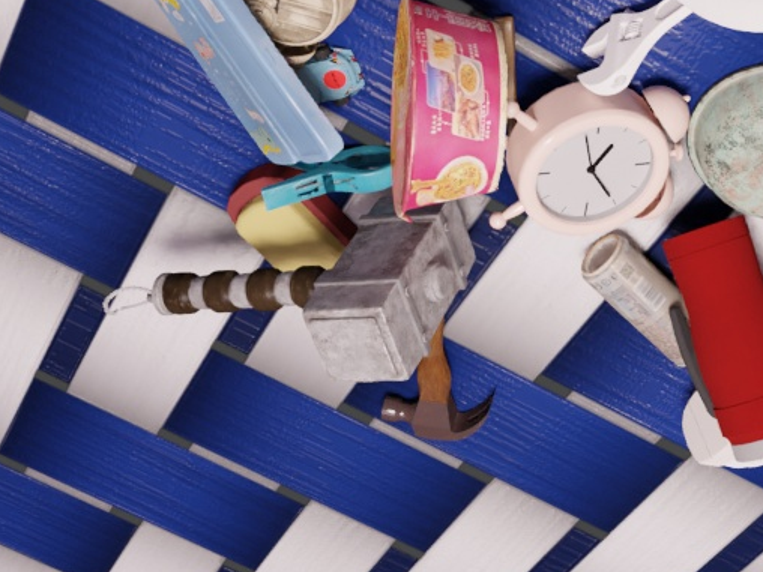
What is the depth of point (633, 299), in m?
1.231
